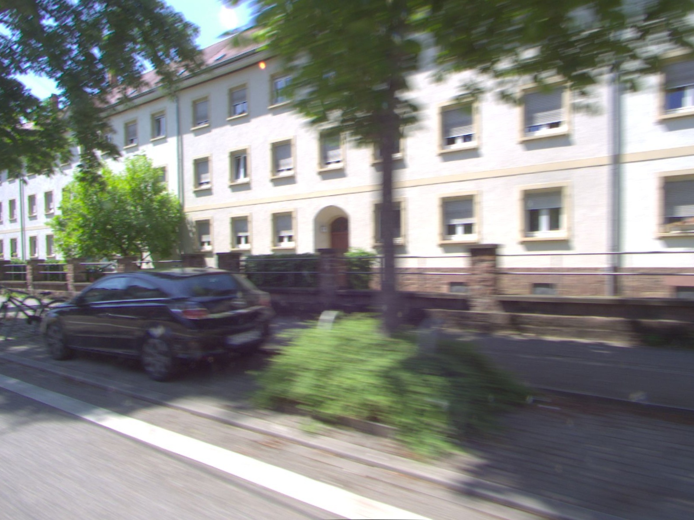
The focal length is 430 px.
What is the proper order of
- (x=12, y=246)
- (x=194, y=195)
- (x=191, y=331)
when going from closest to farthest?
1. (x=191, y=331)
2. (x=194, y=195)
3. (x=12, y=246)

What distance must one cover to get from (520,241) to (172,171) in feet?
60.6

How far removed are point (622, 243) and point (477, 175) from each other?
468 centimetres

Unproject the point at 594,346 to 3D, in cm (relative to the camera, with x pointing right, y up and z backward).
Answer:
(382, -128, -634)

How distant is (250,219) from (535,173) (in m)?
12.6

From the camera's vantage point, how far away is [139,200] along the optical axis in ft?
69.5

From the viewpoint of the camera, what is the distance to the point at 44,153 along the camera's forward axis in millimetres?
11324

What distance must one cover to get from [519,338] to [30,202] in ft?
126

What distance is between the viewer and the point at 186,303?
5.55 meters

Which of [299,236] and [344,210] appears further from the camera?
[299,236]

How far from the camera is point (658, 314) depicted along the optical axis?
20.4 feet

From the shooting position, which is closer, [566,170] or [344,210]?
[566,170]

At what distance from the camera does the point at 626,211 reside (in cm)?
1146

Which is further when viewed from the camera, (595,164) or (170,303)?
(595,164)

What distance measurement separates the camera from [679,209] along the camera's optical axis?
10895 millimetres

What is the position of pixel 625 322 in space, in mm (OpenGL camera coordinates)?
(4361, -933, -6415)

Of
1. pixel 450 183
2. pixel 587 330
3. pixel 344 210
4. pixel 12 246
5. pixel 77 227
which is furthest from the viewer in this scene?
pixel 12 246

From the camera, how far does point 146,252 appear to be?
25.0m

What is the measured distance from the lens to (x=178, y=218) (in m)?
22.5

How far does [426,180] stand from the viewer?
49.0ft

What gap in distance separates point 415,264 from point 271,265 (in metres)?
5.75

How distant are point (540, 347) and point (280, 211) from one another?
46.8 ft

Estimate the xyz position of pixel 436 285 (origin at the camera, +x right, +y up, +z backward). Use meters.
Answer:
(3.14, -0.85, -14.71)
